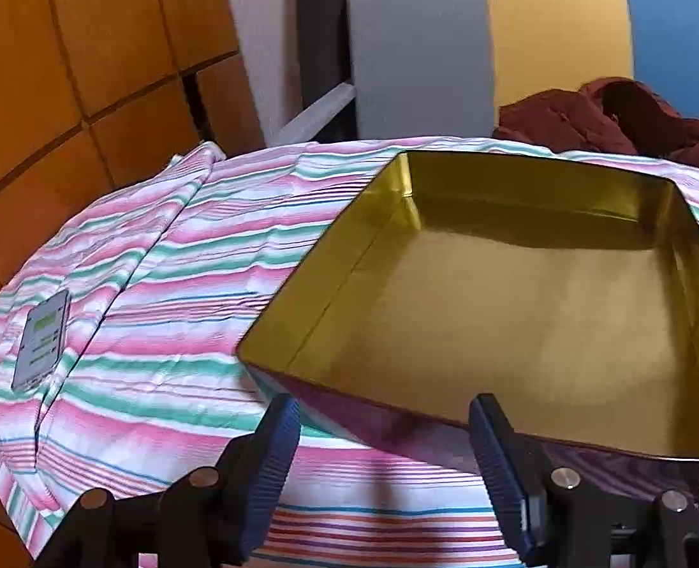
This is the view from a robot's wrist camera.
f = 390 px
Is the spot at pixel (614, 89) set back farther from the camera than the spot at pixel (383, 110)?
No.
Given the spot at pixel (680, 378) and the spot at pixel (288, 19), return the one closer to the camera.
The spot at pixel (680, 378).
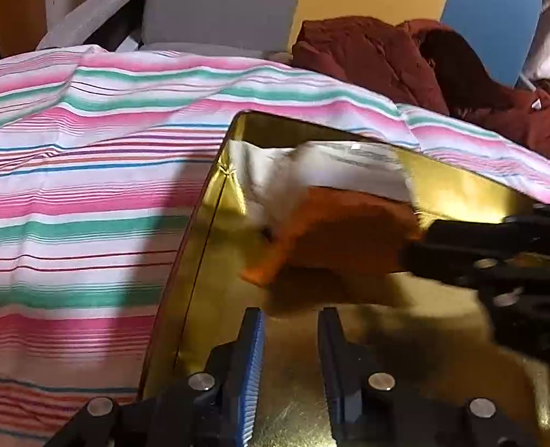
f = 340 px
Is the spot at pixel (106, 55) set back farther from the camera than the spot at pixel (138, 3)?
No.
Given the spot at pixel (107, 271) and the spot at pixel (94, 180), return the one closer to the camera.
The spot at pixel (107, 271).
